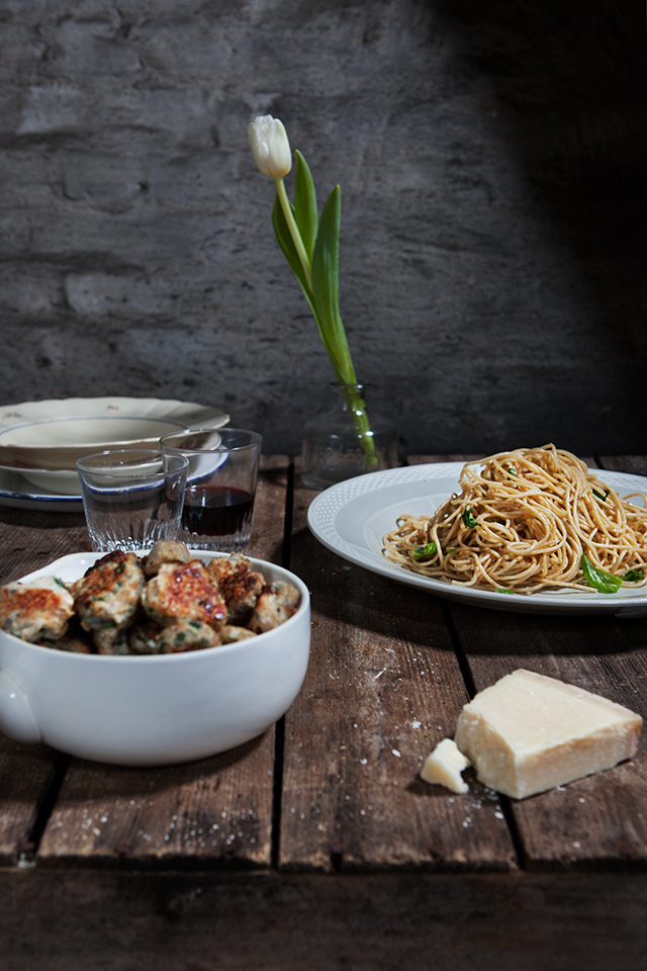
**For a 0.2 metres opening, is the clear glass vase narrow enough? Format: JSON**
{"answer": true}

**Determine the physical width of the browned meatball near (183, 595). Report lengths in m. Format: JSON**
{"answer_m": 0.040}

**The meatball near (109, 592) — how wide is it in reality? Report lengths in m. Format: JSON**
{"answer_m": 0.043}

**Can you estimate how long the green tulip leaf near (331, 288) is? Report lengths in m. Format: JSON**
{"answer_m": 0.169}

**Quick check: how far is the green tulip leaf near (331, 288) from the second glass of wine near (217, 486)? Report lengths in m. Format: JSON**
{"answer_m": 0.249}

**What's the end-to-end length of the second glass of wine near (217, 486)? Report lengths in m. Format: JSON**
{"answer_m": 0.093}

